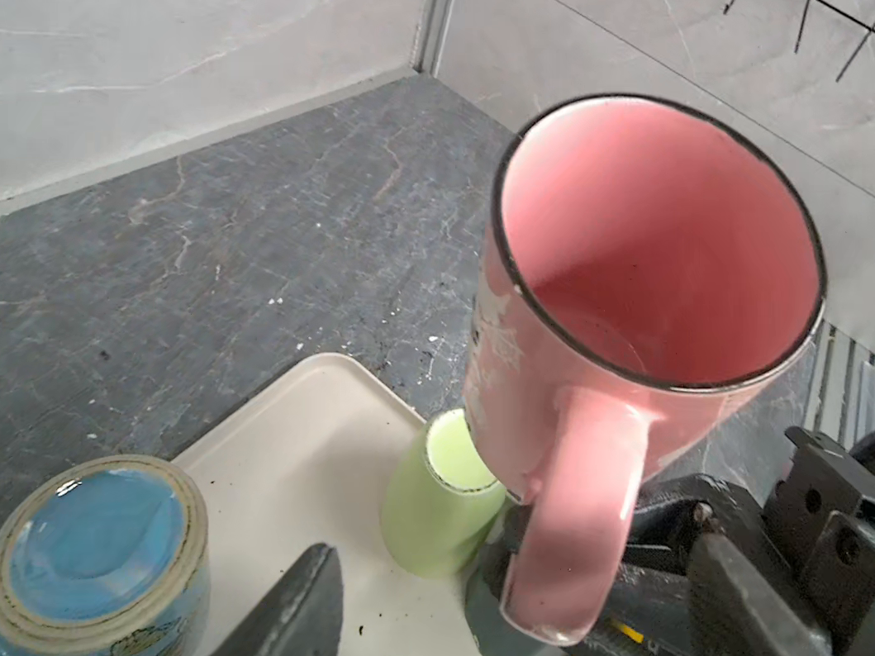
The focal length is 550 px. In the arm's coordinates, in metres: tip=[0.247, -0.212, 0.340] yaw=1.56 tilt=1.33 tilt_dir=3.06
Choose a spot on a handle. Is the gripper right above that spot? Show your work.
Handle: pixel (569, 517)
Where the gripper would land: below the image
Gap right in the image ≈ 0.012 m
Gap up in the image ≈ 0.012 m
Image right, in the arm's axes = (cos(yaw), sin(yaw)) = (cos(1.56), sin(1.56)) = (0.011, 1.000)
Image up, in the arm's axes = (-sin(yaw), cos(yaw)) = (-1.000, 0.011)
Move = gap right * image right + gap up * image up = 0.012 * (0.011, 1.000) + 0.012 * (-1.000, 0.011) = (-0.012, 0.012) m
Goal = tip + move = (0.247, -0.212) + (-0.012, 0.012) = (0.235, -0.200) m
Distance to move = sqrt((-0.012)^2 + 0.012^2) = 0.017 m
Lined up (within 0.02 m)? 0.017 < 0.02, so yes
